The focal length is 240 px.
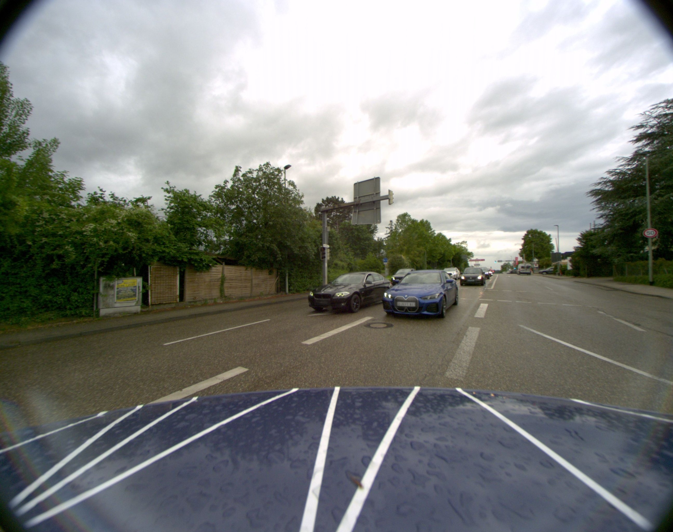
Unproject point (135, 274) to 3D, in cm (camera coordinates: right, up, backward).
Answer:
(-817, -26, -955)

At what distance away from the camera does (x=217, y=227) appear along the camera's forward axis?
40.7ft

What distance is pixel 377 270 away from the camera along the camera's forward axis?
48.8 m

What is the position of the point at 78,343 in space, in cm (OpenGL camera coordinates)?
(-694, -198, -631)

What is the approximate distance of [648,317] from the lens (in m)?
7.26

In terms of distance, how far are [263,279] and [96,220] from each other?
8.07 metres

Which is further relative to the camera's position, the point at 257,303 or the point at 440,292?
the point at 257,303

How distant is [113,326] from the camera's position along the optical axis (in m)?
7.84

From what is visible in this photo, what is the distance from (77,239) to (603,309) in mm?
18004

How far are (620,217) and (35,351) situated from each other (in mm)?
33595

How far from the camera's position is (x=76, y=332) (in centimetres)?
709

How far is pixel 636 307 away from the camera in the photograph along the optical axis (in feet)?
29.2

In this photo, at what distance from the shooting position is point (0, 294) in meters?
6.73

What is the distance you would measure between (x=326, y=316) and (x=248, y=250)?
891 centimetres

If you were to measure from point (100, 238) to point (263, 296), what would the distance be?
8.31 metres

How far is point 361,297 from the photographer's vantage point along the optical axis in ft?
29.4

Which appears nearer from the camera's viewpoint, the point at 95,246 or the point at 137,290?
the point at 95,246

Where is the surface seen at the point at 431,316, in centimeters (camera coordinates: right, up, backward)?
(287, -145, -719)

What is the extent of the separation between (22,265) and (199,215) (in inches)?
246

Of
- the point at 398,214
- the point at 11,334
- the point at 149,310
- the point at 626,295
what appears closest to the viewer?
the point at 11,334

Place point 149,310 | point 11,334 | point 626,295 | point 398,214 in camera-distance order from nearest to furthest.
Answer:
1. point 11,334
2. point 149,310
3. point 626,295
4. point 398,214

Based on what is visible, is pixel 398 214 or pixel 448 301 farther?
pixel 398 214

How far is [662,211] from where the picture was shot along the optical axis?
17.1 m
